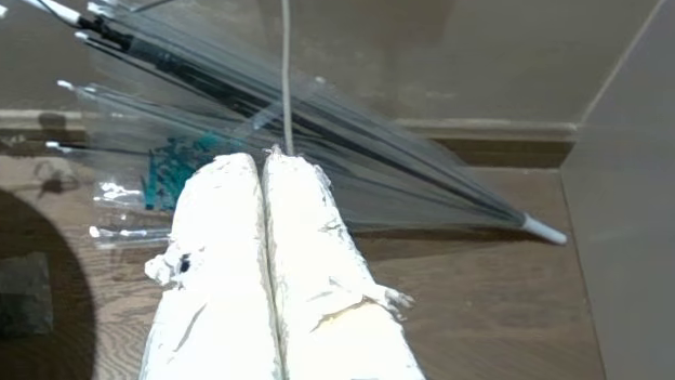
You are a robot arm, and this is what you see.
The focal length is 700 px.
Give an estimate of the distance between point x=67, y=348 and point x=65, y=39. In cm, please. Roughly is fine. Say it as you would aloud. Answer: Thirty-five centimetres.
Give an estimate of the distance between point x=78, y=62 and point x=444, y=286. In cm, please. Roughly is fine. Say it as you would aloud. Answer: Fifty centimetres.
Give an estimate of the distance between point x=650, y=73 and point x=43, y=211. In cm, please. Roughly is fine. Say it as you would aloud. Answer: Seventy centimetres.
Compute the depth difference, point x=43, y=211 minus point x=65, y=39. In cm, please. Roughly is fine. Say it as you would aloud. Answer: Eleven centimetres.
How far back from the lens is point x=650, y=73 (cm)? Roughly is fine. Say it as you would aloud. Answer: Seventy-six centimetres.
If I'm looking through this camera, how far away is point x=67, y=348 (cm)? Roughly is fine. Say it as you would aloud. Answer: Seventy-six centimetres.
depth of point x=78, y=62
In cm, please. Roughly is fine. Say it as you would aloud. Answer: Seventy-seven centimetres.
